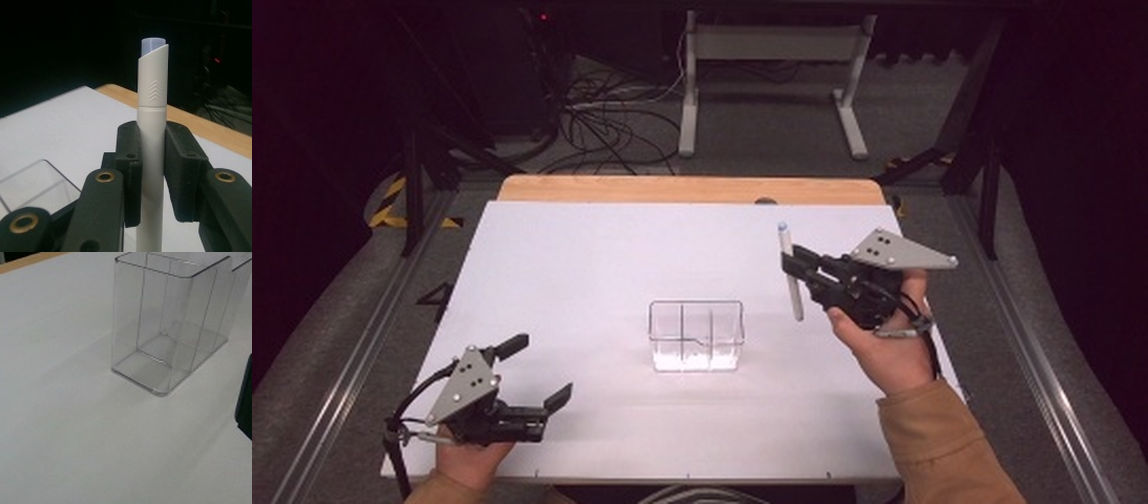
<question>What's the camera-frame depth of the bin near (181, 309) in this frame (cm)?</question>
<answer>21.3 cm.</answer>
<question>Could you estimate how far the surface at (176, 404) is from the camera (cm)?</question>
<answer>25.6 cm.</answer>
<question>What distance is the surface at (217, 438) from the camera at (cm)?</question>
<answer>23.0 cm.</answer>
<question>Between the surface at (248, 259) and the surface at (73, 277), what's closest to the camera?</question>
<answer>The surface at (248, 259).</answer>
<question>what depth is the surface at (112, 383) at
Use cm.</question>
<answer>27.2 cm.</answer>
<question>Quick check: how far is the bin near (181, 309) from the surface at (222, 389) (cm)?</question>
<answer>9.5 cm.</answer>
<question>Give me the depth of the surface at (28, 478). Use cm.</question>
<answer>19.0 cm.</answer>
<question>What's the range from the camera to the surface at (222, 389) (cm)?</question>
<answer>27.5 cm.</answer>
